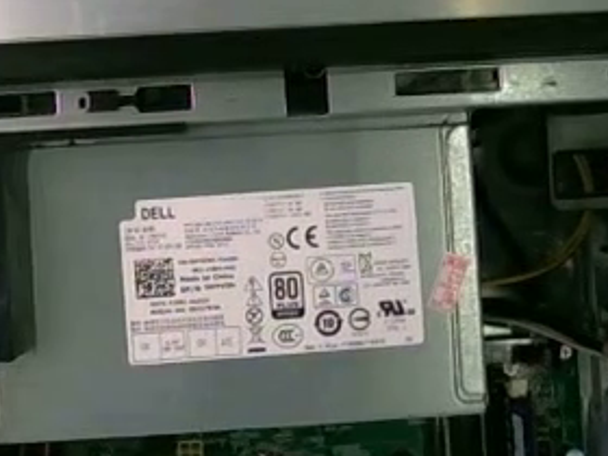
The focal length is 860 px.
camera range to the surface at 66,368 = 22 centimeters
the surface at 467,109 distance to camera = 23 centimeters
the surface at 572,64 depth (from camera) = 23 centimeters
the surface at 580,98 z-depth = 23 centimeters
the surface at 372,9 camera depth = 39 centimeters
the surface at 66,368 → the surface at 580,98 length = 15 centimeters
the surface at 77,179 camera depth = 22 centimeters
